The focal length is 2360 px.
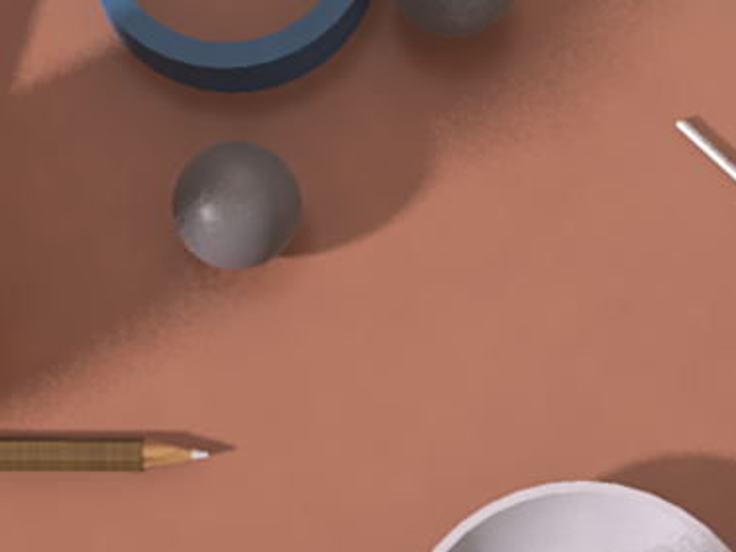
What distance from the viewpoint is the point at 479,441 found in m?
0.725

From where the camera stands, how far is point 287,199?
715 mm

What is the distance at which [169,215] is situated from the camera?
2.455 ft

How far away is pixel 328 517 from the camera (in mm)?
721

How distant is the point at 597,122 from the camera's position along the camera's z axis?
0.749 metres

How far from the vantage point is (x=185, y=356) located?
0.736m
